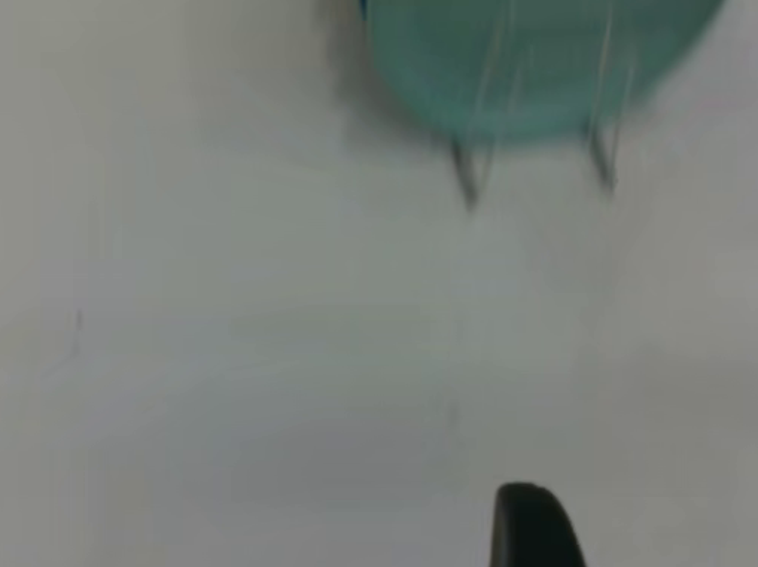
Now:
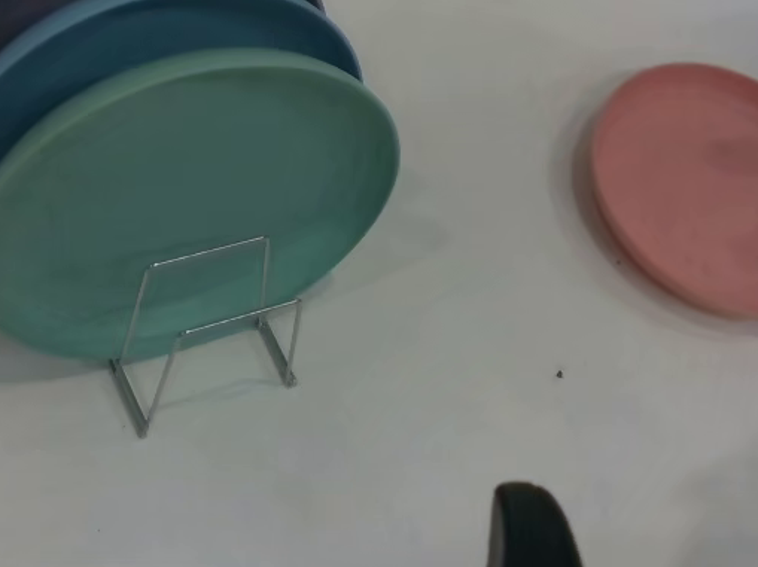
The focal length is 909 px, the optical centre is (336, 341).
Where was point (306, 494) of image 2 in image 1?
[610, 267]
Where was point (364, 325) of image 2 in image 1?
[687, 147]
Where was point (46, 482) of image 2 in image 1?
[390, 221]
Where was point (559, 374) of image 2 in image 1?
out of view
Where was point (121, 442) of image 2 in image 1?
[453, 203]
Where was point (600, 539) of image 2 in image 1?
out of view
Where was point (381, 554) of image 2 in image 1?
[677, 326]
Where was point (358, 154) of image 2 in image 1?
out of view
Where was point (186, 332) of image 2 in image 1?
[521, 125]
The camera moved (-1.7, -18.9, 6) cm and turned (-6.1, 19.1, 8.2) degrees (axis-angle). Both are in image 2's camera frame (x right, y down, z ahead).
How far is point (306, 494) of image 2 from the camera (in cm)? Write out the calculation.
Same point in image 1: (610, 267)
Lens distortion: small
Without the rotation = (610, 267) rotated by (6.1, -19.1, -8.2) degrees = (282, 157)
Parallax in y = 157 - 494 = -337 px
Pixels from centre = 157 - 341 = -184 px
Depth = (focal length × move down - pixels from centre × move ahead) / parallax = (909 × (-18.9) - (-184) × 6) / (-337) = (-17180.1 - (-1104)) / (-337) = -16076.1 / (-337) = 47.7 cm
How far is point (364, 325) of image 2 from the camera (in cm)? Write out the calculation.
Same point in image 1: (687, 147)
Lens distortion: small
Without the rotation = (687, 147) rotated by (6.1, -19.1, -8.2) degrees = (338, 33)
Parallax in y = 33 - 325 = -292 px
Pixels from centre = 33 - 341 = -308 px
Depth = (focal length × move down - pixels from centre × move ahead) / parallax = (909 × (-18.9) - (-308) × 6) / (-292) = (-17180.1 - (-1848)) / (-292) = -15332.1 / (-292) = 52.5 cm
